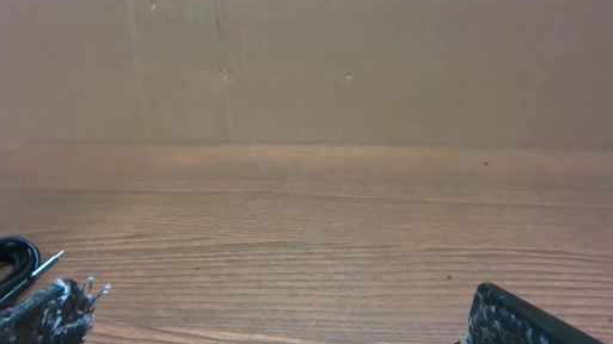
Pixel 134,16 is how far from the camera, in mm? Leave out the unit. 567
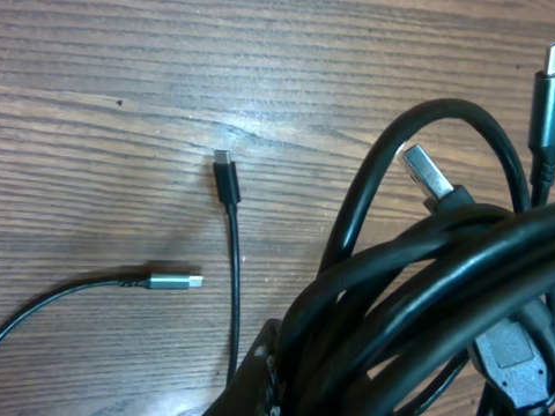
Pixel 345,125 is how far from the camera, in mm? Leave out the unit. 242
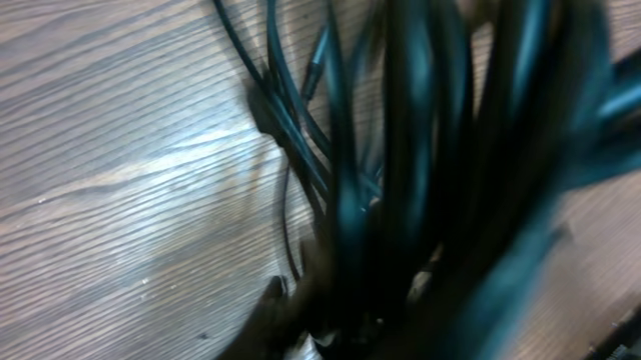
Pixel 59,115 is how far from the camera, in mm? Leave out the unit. 230
